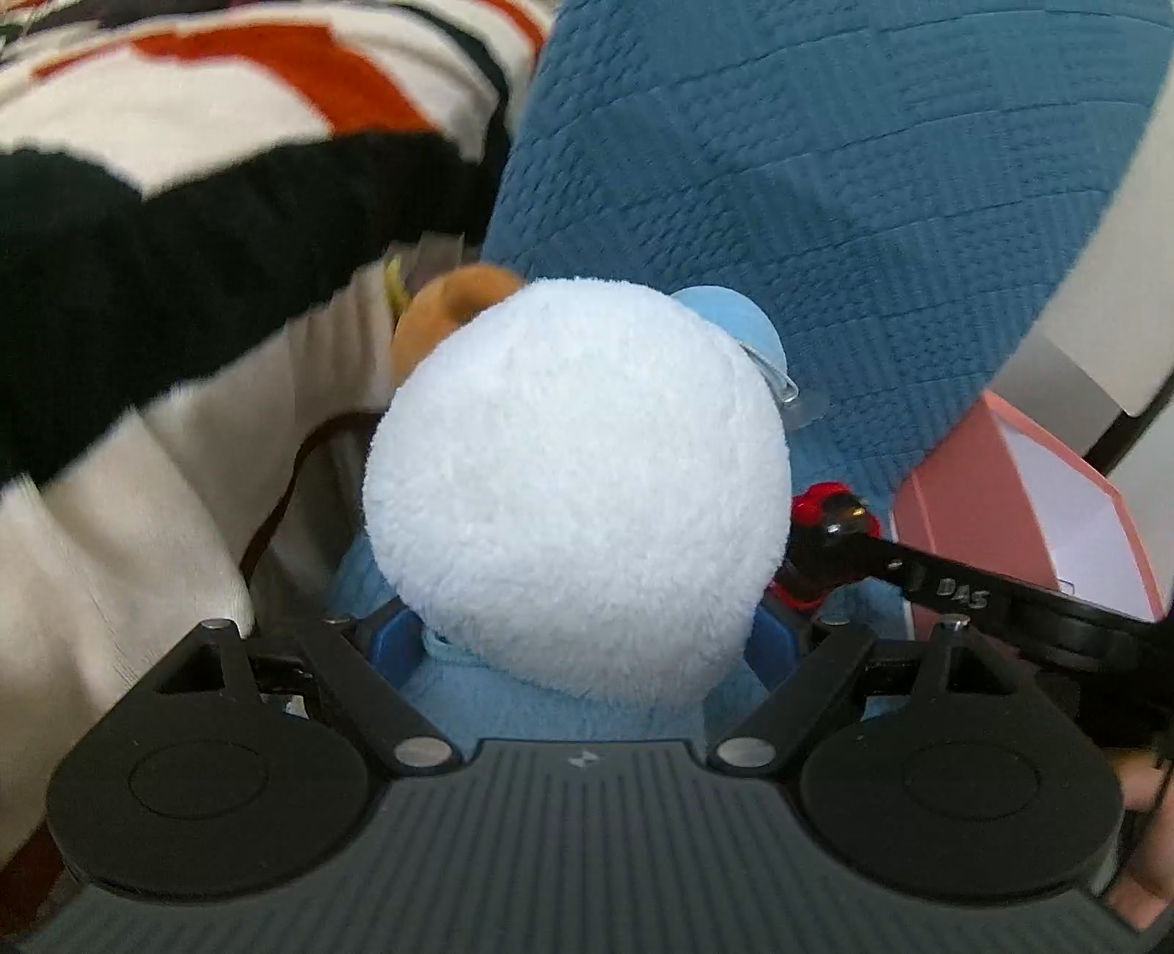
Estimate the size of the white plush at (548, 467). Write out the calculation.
Real size ≈ 9.0 cm
Edge pixels: (392, 400), (777, 566)
Size in pixels = √((777 − 392)² + (566 − 400)²) = 419 px
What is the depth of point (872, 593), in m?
0.347
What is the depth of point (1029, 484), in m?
0.397
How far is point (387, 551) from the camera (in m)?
0.107
